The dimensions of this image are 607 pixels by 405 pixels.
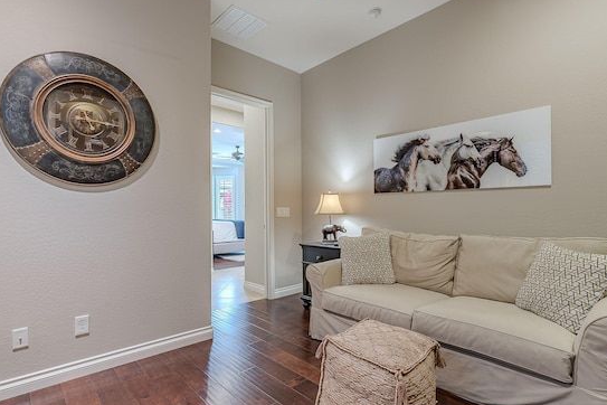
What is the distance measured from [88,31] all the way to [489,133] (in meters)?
3.06

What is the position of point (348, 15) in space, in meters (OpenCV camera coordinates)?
(0.43, -1.79, 3.03)

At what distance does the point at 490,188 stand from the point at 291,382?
2.11 m

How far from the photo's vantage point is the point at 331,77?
3874mm

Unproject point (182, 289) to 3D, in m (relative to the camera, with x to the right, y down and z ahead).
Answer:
(-1.00, 0.72, 2.56)

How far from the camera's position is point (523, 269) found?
6.79 ft

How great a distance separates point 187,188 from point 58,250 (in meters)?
0.96

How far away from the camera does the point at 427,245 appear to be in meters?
2.59

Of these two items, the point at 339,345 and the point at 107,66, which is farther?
the point at 107,66

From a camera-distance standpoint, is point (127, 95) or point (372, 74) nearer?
point (127, 95)

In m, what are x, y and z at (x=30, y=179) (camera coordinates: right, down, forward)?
(-1.69, -0.14, 1.93)

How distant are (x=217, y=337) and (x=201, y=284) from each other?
1.63 ft

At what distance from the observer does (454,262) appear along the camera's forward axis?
2.46 metres

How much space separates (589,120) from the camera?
2117 millimetres

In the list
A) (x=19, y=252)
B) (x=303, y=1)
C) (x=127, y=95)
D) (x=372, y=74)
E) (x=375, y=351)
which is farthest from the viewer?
(x=372, y=74)

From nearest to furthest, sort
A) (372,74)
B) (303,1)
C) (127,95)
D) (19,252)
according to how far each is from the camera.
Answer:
(19,252)
(127,95)
(303,1)
(372,74)

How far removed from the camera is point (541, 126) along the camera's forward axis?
230 cm

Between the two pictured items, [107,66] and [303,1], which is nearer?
[107,66]

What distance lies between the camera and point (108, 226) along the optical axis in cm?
221

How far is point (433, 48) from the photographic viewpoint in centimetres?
293

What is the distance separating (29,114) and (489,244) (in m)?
3.17

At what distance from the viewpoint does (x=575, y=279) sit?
1.71 m

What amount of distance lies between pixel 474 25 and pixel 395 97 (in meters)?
0.86
